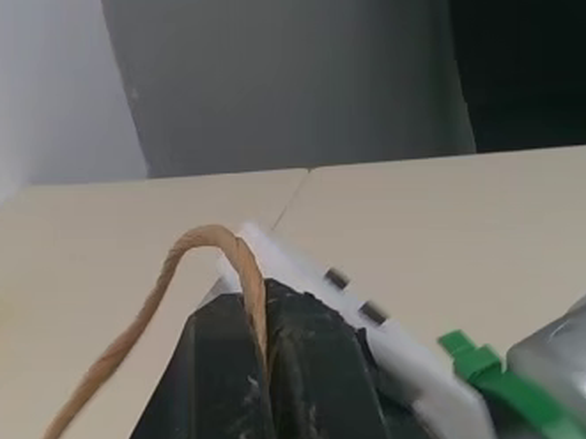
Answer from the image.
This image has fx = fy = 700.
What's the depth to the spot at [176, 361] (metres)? 0.073 metres
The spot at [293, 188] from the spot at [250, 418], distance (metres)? 0.643 metres
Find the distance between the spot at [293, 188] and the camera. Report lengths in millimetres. 705 millimetres
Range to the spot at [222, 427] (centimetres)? 6.3 centimetres
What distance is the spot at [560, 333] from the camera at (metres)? 0.199 metres
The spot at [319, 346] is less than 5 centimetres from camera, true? no
